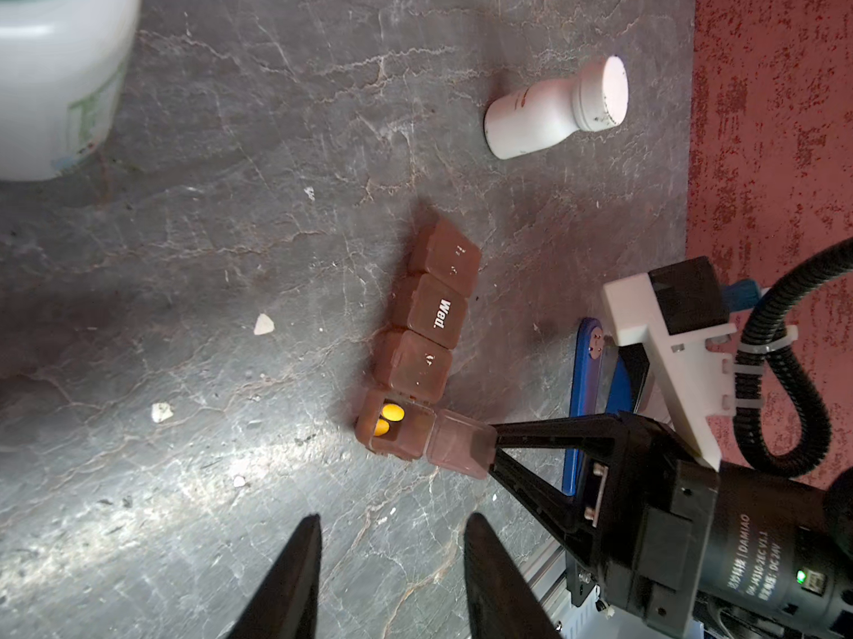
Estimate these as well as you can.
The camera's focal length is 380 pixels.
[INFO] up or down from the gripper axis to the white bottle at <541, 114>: up
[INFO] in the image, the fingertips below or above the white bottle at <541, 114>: below
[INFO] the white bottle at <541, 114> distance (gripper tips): 0.218 m
